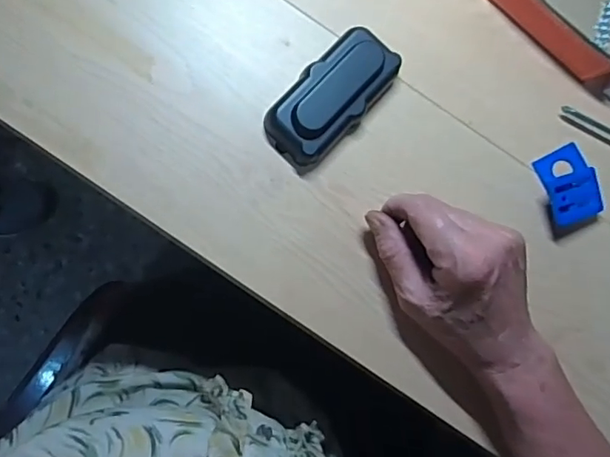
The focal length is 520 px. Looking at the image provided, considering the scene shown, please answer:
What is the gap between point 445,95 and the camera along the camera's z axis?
1.365 ft

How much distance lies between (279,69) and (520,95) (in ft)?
0.62

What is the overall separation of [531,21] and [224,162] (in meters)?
0.26

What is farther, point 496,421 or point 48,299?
point 48,299

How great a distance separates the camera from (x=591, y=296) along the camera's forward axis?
0.43 metres

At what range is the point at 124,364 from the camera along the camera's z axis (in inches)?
19.53

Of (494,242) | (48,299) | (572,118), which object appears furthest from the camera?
(48,299)

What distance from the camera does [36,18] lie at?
1.150 feet

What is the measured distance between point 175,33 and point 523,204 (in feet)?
0.96

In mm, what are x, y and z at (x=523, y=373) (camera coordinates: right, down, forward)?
(136, 90, 364)

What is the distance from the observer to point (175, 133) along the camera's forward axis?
0.37 meters

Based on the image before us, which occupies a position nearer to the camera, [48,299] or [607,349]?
[607,349]

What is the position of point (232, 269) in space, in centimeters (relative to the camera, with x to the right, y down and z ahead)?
(-5.2, 2.8, 36.8)

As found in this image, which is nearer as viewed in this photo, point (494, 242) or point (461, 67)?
point (494, 242)

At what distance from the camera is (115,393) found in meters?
0.44

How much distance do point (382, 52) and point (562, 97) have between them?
15.6 centimetres

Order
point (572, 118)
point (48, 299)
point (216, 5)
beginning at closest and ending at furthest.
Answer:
point (216, 5)
point (572, 118)
point (48, 299)

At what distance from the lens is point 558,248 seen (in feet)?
1.39

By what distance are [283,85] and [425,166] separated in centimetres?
12.5

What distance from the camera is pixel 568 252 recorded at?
1.382 feet

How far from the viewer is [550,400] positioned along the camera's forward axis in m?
0.37

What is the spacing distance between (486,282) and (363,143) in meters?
0.13

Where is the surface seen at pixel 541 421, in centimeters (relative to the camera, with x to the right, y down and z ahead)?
(14.5, 12.0, 36.3)
